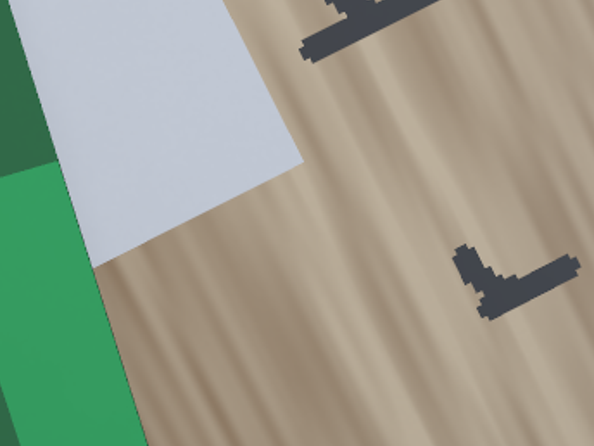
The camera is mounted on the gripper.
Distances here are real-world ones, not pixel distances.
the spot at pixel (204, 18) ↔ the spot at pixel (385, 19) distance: 20 millimetres
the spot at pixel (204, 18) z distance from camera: 118 millimetres
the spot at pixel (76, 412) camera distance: 122 millimetres
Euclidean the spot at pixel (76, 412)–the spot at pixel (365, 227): 37 millimetres
